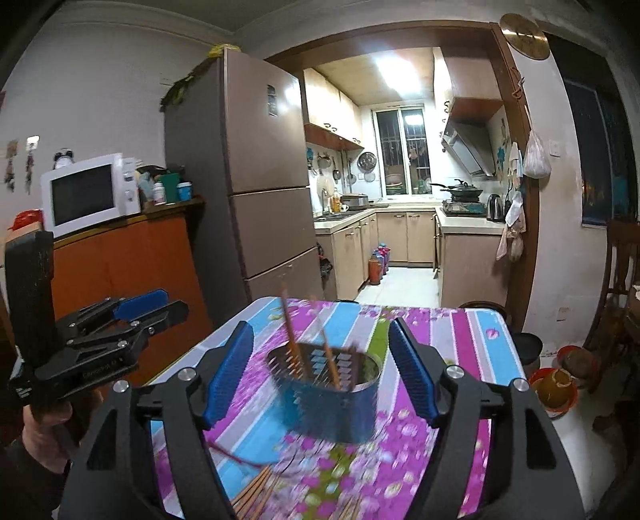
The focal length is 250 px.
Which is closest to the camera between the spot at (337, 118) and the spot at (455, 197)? spot at (455, 197)
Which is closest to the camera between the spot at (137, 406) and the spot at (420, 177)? spot at (137, 406)
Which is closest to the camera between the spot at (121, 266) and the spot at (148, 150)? spot at (121, 266)
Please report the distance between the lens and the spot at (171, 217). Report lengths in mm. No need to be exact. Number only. 886
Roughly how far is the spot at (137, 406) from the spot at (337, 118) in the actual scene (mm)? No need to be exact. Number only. 2763
